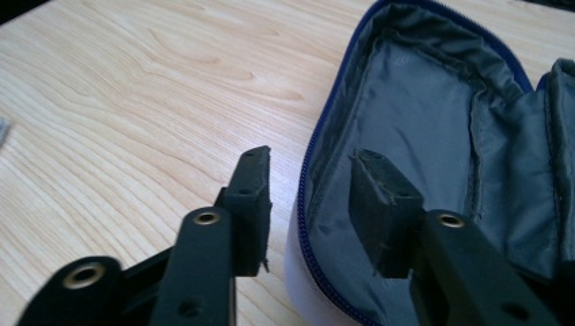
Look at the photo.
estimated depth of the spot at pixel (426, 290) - 6.8 cm
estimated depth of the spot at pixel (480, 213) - 16.7 cm
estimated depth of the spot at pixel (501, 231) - 15.7 cm
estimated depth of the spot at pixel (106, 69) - 27.2 cm
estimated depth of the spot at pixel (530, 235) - 14.1 cm
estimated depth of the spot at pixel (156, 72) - 26.6 cm
